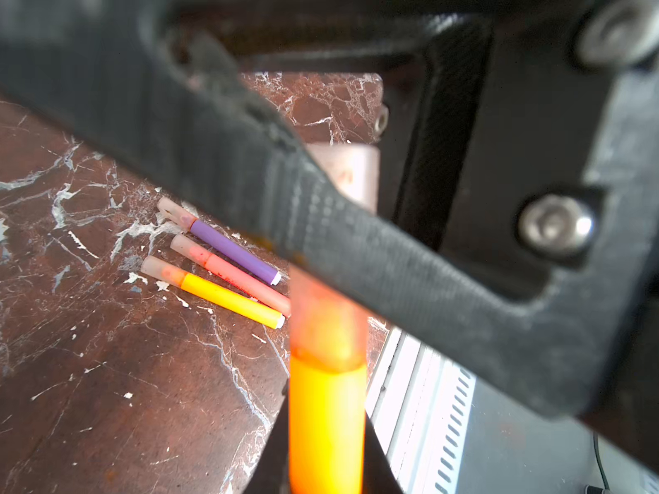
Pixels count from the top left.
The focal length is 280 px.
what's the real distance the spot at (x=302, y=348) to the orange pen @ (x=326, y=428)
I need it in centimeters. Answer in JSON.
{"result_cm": 1.7}

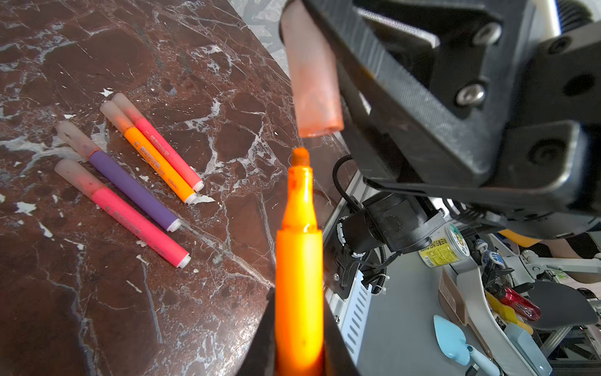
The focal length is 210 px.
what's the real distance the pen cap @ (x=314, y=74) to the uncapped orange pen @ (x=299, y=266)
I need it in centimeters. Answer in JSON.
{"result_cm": 5.4}

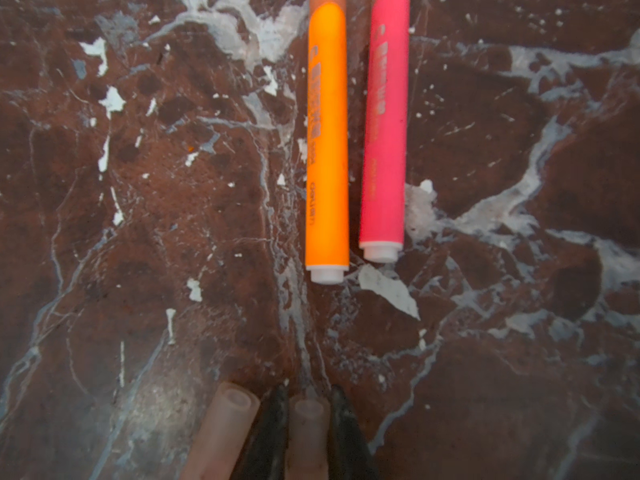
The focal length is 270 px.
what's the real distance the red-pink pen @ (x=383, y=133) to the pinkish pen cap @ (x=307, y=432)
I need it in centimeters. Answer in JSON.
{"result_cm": 10.3}

